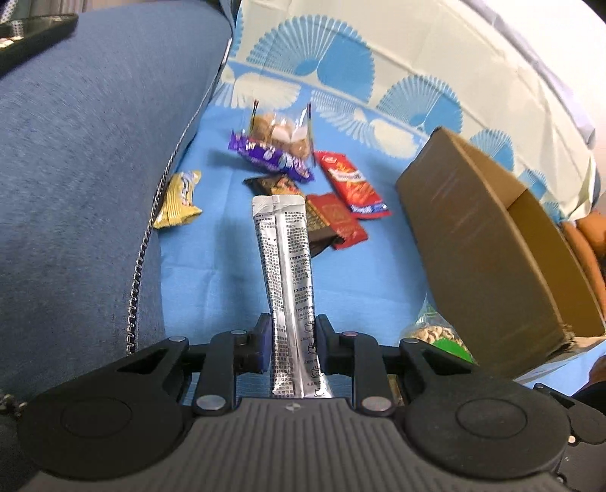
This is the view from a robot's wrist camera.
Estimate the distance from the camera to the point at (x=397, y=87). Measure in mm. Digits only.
529

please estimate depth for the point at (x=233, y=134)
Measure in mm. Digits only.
283

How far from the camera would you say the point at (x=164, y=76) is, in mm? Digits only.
156

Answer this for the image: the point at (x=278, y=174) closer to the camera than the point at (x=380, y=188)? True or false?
true

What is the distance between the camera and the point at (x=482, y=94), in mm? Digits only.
541

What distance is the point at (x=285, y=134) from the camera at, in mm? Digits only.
307

